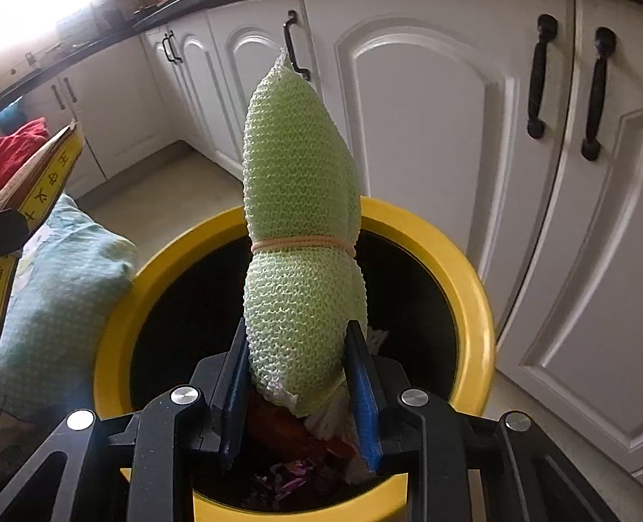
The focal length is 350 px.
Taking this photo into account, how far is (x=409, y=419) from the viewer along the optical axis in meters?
0.076

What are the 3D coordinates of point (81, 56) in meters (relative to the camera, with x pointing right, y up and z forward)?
(-1.014, 0.868, 1.032)

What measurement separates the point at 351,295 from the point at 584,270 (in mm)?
355

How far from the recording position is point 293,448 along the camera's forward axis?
0.323 m

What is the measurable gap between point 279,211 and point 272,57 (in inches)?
23.05

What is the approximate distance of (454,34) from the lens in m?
0.290

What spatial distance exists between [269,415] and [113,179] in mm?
1538

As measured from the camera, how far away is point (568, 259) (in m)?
0.329

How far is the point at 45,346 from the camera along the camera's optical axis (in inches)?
7.02

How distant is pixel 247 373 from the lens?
0.098 m

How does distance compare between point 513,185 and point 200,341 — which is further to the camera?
point 513,185

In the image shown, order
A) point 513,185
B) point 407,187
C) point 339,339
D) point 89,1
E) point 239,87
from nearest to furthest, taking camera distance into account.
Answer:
point 339,339 < point 513,185 < point 407,187 < point 239,87 < point 89,1

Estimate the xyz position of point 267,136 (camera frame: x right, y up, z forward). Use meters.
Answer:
(-0.018, 0.042, 0.110)

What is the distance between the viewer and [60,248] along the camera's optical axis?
0.755 ft

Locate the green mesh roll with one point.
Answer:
(300, 224)

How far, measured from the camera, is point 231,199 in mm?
1240

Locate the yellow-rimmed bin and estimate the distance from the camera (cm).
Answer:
[468,309], 20.0 cm

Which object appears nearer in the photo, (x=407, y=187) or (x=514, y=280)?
(x=514, y=280)

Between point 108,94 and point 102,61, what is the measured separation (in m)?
0.161
